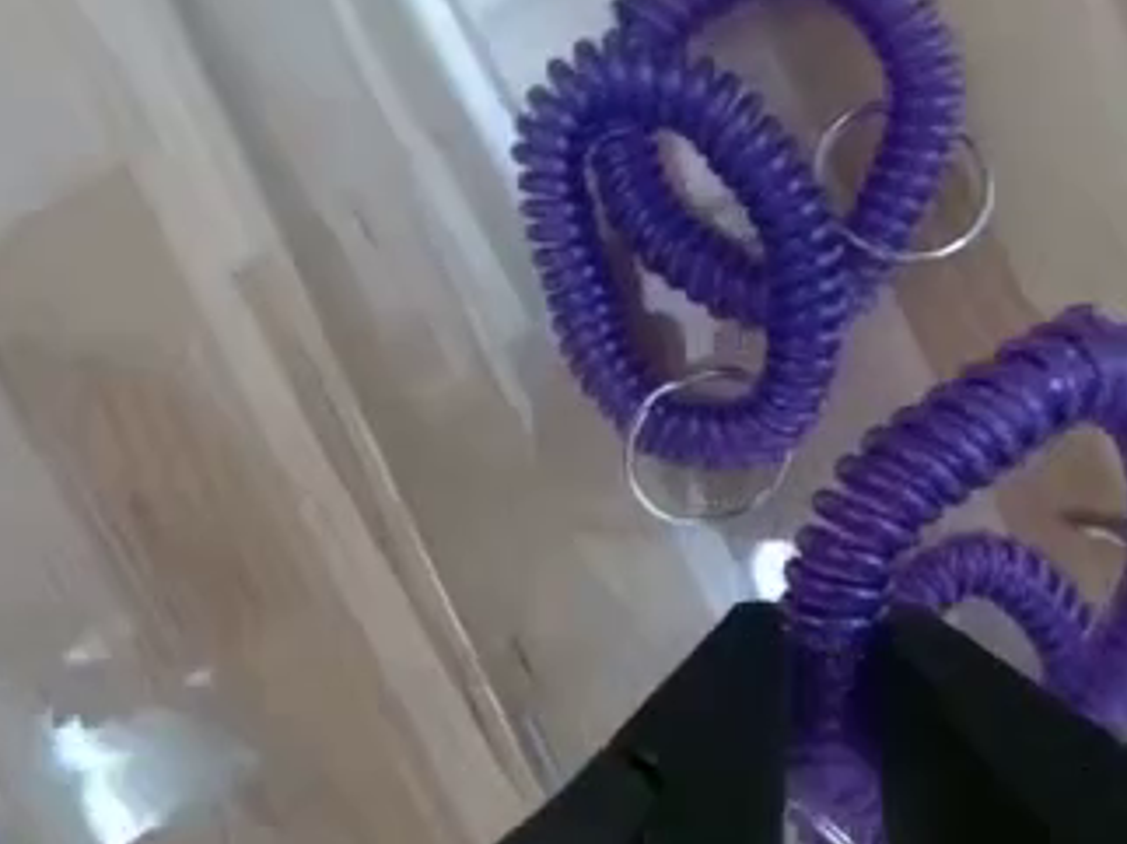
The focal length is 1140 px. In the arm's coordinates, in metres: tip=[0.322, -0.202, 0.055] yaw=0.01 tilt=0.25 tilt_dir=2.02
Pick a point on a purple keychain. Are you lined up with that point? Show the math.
Purple keychain: pixel (1048, 502)
Going straight down, the gripper lands at: (833, 646)
Gap right in the picture ≈ 0.029 m
Gap up in the picture ≈ 0.005 m
Picture right, in the arm's axes = (cos(yaw), sin(yaw)) = (cos(0.01), sin(0.01)) = (1.000, 0.010)
Picture up, in the arm's axes = (-sin(yaw), cos(yaw)) = (-0.010, 1.000)
Move = gap right × picture right + gap up × picture up = 0.029 × (1.000, 0.010) + 0.005 × (-0.010, 1.000) = (0.029, 0.005) m
New position = tip + move = (0.322, -0.202) + (0.029, 0.005) = (0.351, -0.197) m
Length of the move = √(0.029² + 0.005²) = 0.029 m
Lined up (within 0.02 m)? 0.029 ≥ 0.02, so no
